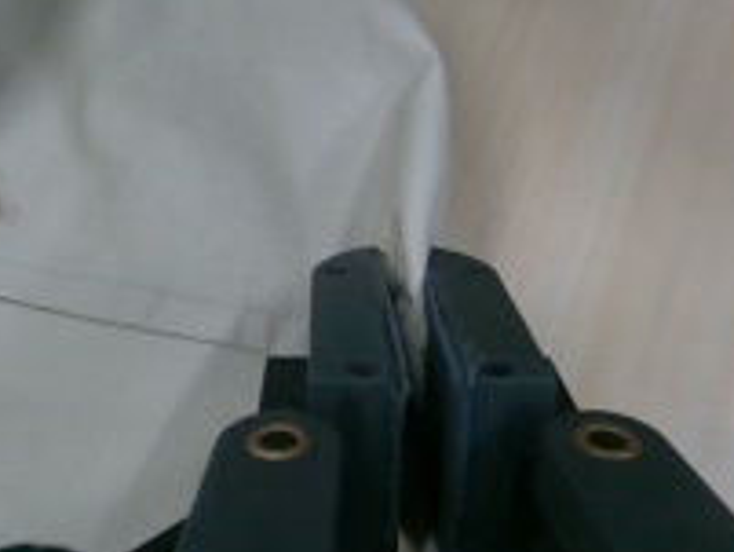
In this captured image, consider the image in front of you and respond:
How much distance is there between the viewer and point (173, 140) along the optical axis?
0.136 meters

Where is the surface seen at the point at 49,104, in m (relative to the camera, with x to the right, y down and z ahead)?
(-0.059, -0.032, 0.145)

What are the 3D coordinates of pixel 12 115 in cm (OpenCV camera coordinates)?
(-6.6, -3.0, 14.3)

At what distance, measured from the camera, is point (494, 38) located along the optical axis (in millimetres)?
156

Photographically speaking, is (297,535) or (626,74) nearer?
(297,535)

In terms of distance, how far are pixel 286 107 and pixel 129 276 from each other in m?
0.039

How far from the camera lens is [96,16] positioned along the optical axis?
15.3 centimetres

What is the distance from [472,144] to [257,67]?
0.041 meters

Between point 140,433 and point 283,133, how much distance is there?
0.181 feet

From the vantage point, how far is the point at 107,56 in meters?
0.148

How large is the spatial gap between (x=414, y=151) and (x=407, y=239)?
0.015m

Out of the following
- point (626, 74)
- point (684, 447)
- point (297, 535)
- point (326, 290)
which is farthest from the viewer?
point (626, 74)

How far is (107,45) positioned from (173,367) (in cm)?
7.3

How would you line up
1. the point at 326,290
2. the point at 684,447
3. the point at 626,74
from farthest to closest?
the point at 626,74 > the point at 684,447 > the point at 326,290

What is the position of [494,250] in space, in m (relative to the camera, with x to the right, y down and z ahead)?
(0.021, -0.004, 0.134)

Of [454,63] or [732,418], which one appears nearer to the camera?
[732,418]

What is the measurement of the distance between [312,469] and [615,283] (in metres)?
0.081

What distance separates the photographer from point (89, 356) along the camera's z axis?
4.45 inches

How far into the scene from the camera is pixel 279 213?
12.5cm

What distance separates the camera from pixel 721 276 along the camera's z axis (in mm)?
133

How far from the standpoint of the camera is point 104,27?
0.497 feet

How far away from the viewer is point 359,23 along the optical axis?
134 mm
